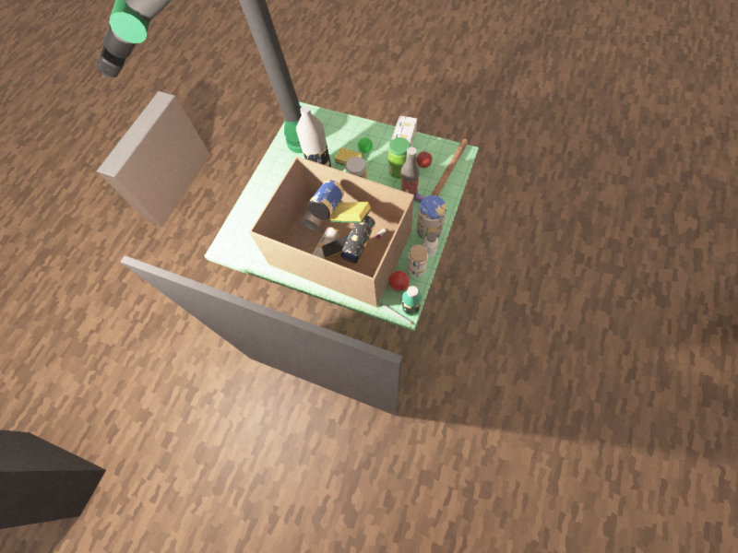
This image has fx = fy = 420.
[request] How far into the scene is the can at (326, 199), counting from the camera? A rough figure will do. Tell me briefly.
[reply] Close to 1.2m.
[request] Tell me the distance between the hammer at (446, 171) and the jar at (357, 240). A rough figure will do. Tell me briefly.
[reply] About 0.5m.
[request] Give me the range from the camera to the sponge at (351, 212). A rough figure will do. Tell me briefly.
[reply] Estimated at 1.3m.
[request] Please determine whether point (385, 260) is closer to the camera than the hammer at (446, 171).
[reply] Yes
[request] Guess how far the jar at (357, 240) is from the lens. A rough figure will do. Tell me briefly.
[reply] 1.3m or so.
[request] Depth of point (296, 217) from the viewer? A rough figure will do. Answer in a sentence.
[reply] Its depth is about 1.5m.
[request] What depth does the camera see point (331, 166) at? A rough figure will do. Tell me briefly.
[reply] Looks like 1.6m.
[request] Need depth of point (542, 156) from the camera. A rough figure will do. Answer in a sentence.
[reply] I'd estimate 2.6m.
